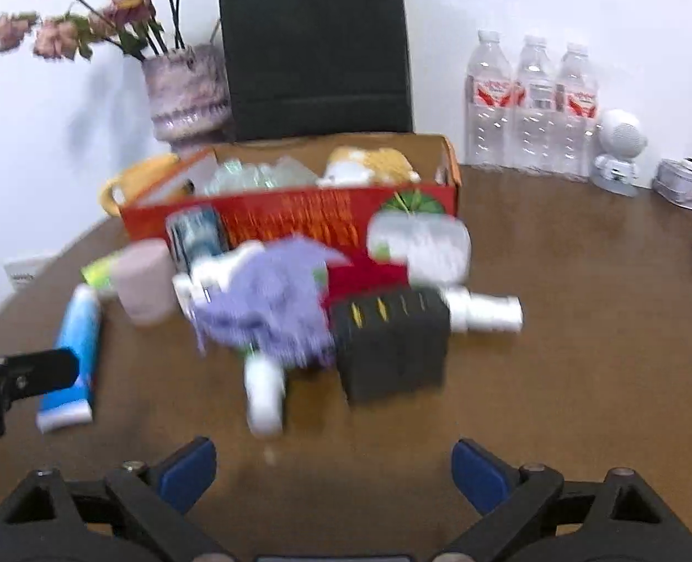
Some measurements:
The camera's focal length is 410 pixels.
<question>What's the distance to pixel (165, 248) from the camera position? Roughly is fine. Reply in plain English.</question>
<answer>Pixel (165, 248) sits 31 cm from the camera.</answer>
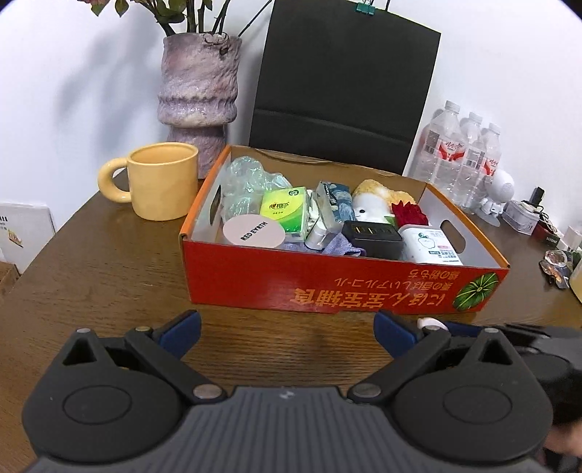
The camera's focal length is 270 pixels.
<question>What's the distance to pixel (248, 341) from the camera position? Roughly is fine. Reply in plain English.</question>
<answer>Pixel (248, 341) sits 20 cm from the camera.</answer>
